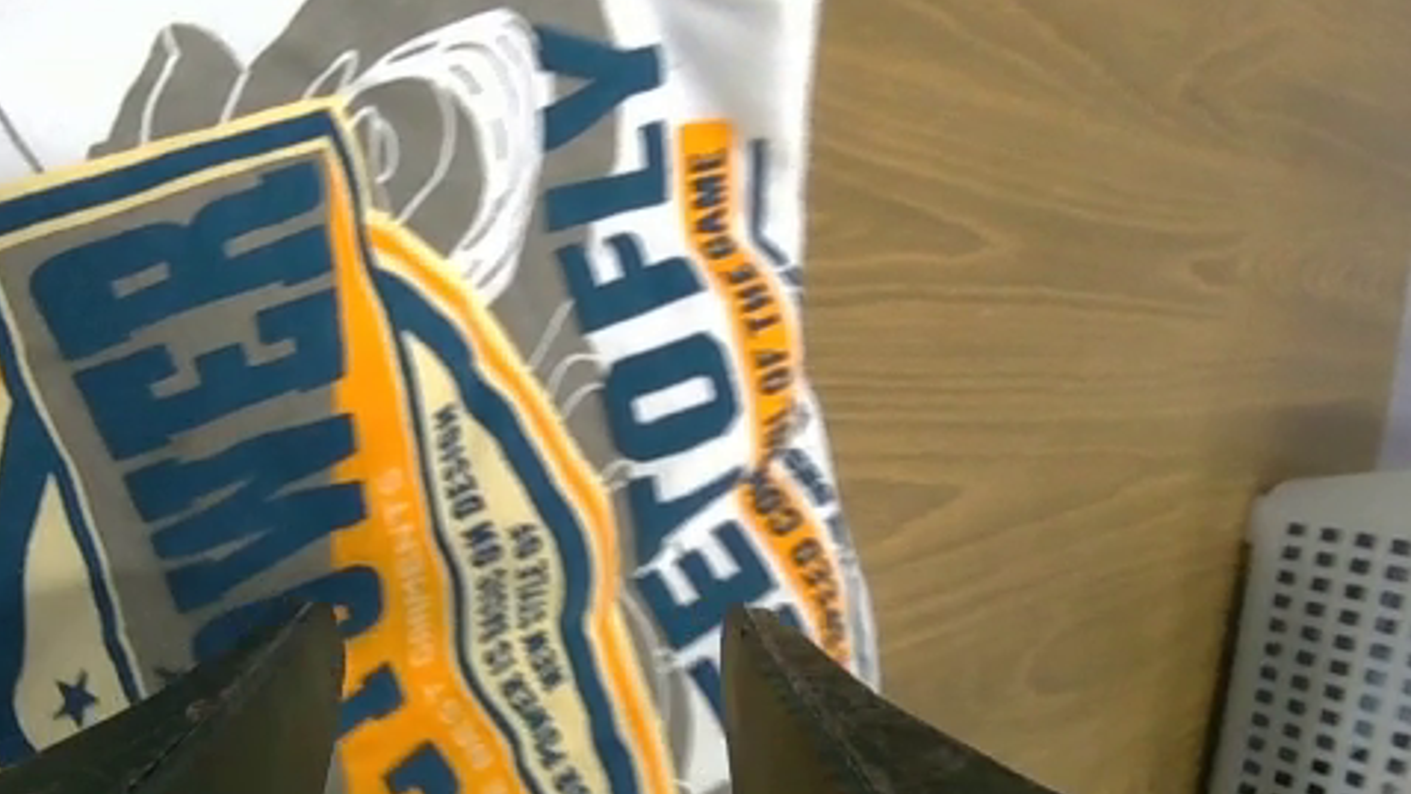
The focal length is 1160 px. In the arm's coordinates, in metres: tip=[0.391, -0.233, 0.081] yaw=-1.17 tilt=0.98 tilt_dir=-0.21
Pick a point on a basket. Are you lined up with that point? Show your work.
Basket: pixel (1371, 674)
Going straight down, the gripper lands at: (357, 575)
Offset right in the picture ≈ 0.435 m
Offset up in the picture ≈ -0.096 m
Picture right, in the arm's axes = (cos(yaw), sin(yaw)) = (cos(-1.17), sin(-1.17)) = (0.390, -0.921)
Picture up, in the arm's axes = (-sin(yaw), cos(yaw)) = (0.921, 0.390)
Move = offset right × picture right + offset up × picture up = 0.435 × (0.390, -0.921) + (-0.096) × (0.921, 0.390) = (0.081, -0.438) m
Target = tip + move = (0.391, -0.233) + (0.081, -0.438) = (0.472, -0.671) m
Length of the move = √(0.081² + (-0.438)²) = 0.445 m
Lined up (within 0.02 m)? 0.445 ≥ 0.02, so no
